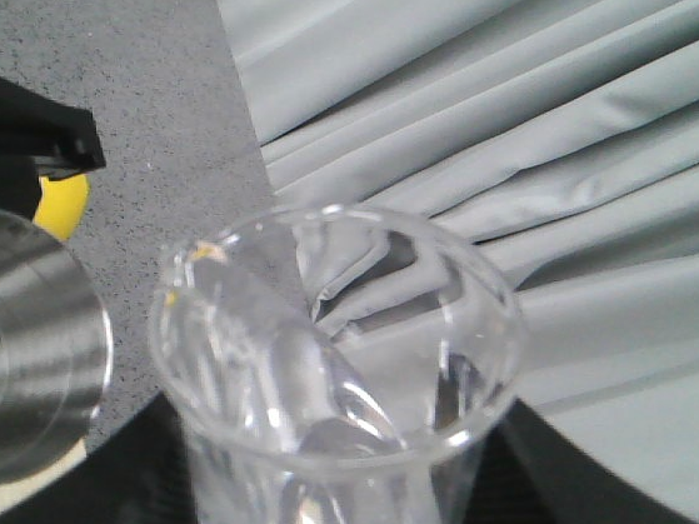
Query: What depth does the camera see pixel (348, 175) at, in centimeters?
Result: Close to 62.7 cm.
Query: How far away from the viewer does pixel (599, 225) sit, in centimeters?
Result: Depth: 52.6 cm.
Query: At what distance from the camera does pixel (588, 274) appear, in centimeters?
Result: Somewhere near 55.1 cm.
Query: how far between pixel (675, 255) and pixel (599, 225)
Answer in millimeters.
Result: 67 mm or so.
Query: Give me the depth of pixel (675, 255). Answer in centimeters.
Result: Around 52.4 cm.
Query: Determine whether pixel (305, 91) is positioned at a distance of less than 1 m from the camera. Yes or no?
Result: Yes.
